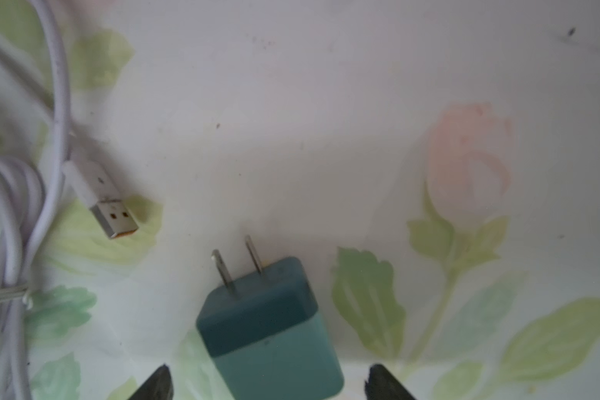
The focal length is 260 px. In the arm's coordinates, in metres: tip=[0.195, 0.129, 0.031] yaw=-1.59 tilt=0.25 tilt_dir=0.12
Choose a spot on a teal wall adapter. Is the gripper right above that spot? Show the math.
Teal wall adapter: at (268, 340)
Where the gripper would land: (271, 376)
Error right in the picture ≈ -0.001 m
Error up in the picture ≈ 0.014 m
Picture right, in the arm's axes = (cos(yaw), sin(yaw)) = (cos(-1.59), sin(-1.59)) = (-0.019, -1.000)
Picture up, in the arm's axes = (-sin(yaw), cos(yaw)) = (1.000, -0.019)
Move = error right × picture right + error up × picture up = -0.001 × (-0.019, -1.000) + 0.014 × (1.000, -0.019) = (0.014, 0.001) m
New position = tip + move = (0.195, 0.129) + (0.014, 0.001) = (0.209, 0.130) m
Distance to move = √(0.014² + 0.001²) = 0.014 m
Lined up (within 0.02 m)? 0.014 < 0.02, so yes
